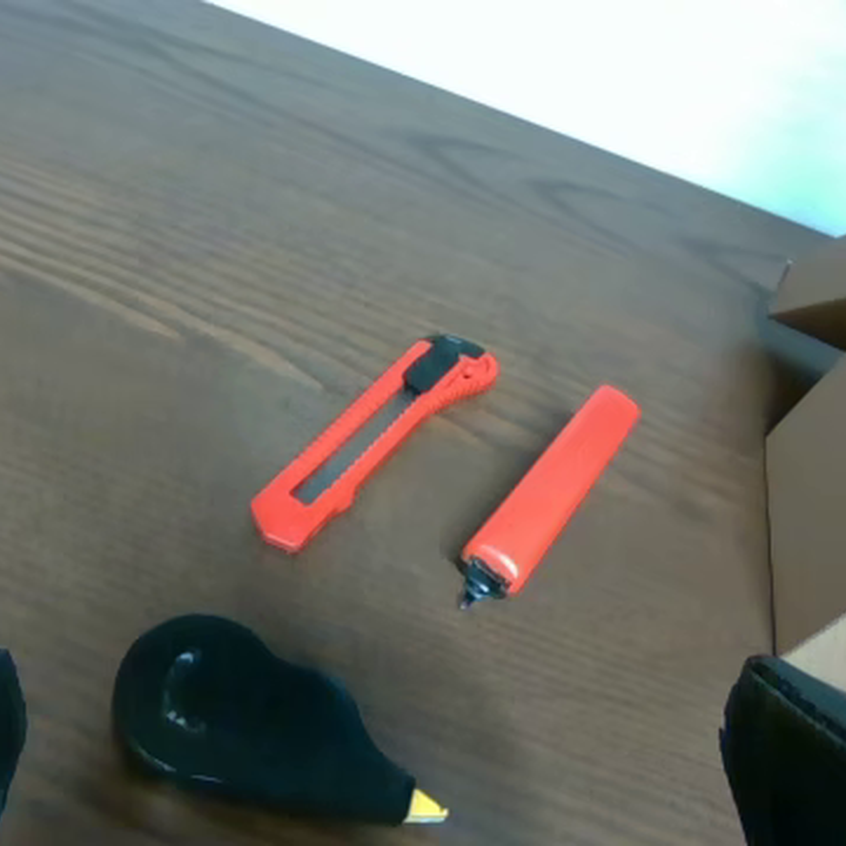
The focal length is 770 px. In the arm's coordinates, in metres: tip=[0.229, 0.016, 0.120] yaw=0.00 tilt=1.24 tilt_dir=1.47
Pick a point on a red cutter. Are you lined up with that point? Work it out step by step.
Red cutter: pixel (445, 367)
Going straight down, the gripper lands: below the image
Error right in the image ~ 0.065 m
Error up in the image ~ 0.203 m
Image right, in the arm's axes = (cos(yaw), sin(yaw)) = (cos(0.00), sin(0.00)) = (1.000, 0.000)
Image up, in the arm's axes = (-sin(yaw), cos(yaw)) = (0.000, 1.000)
Move = error right * image right + error up * image up = 0.065 * (1.000, 0.000) + 0.203 * (0.000, 1.000) = (0.065, 0.203) m
Goal = tip + move = (0.229, 0.016) + (0.065, 0.203) = (0.294, 0.219) m
Distance to move = sqrt(0.065**2 + 0.203**2) = 0.213 m
Lined up (within 0.02 m)? 0.213 >= 0.02, so no
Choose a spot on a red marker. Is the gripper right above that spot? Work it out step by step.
Red marker: pixel (513, 539)
Going straight down, the gripper lands: below the image
Error right in the image ~ 0.079 m
Error up in the image ~ 0.109 m
Image right, in the arm's axes = (cos(yaw), sin(yaw)) = (cos(0.00), sin(0.00)) = (1.000, 0.000)
Image up, in the arm's axes = (-sin(yaw), cos(yaw)) = (0.000, 1.000)
Move = error right * image right + error up * image up = 0.079 * (1.000, 0.000) + 0.109 * (0.000, 1.000) = (0.079, 0.109) m
Goal = tip + move = (0.229, 0.016) + (0.079, 0.109) = (0.308, 0.125) m
Distance to move = sqrt(0.079**2 + 0.109**2) = 0.135 m
Lined up (within 0.02 m)? 0.135 >= 0.02, so no
